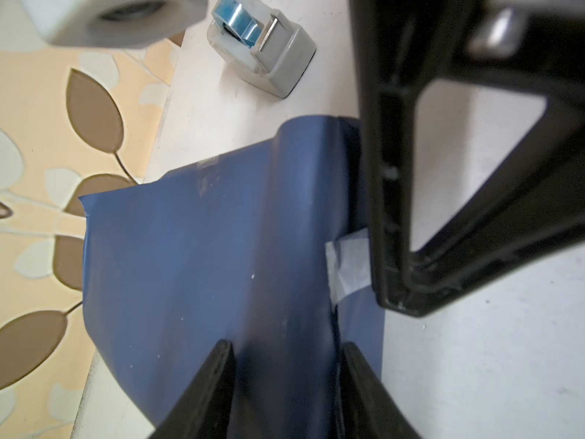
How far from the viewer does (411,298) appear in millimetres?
82

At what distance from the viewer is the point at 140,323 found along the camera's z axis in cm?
15.6

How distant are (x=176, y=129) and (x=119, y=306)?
281 millimetres

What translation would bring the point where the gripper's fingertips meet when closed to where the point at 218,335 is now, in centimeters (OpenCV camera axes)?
(-3.0, -0.4, 1.1)

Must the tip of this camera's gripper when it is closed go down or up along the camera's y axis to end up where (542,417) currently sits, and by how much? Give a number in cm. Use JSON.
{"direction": "down", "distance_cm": 2.0}

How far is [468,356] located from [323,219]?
0.310 ft

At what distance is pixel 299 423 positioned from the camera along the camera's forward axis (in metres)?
0.073

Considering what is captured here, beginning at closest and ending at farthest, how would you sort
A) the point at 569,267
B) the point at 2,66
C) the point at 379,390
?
the point at 379,390 < the point at 569,267 < the point at 2,66

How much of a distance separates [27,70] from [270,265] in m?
0.472

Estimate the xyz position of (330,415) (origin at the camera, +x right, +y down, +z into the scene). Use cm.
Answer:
(1.1, 5.6, 7.5)

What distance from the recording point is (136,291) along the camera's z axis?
0.165 m

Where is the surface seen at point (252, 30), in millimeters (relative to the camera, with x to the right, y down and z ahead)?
(-36, -158, 218)

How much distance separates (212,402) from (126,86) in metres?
0.510

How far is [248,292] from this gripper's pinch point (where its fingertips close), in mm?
28

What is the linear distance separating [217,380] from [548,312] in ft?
0.423

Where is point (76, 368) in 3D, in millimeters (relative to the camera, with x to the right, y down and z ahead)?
(-338, 217, 375)

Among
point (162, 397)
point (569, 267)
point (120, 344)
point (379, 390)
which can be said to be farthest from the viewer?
point (120, 344)

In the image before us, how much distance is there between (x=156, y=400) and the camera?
13.7 centimetres

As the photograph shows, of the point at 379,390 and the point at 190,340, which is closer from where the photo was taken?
the point at 379,390

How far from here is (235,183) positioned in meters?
0.122

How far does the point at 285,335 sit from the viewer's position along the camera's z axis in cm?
7.9

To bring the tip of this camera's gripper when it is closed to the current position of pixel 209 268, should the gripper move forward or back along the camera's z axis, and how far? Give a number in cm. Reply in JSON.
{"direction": "forward", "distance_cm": 2.5}

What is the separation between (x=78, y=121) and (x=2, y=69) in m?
0.086

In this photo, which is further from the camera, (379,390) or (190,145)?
(190,145)

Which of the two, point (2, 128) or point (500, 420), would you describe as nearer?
point (500, 420)

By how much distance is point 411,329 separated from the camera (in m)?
0.127

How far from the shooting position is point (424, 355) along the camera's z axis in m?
0.121
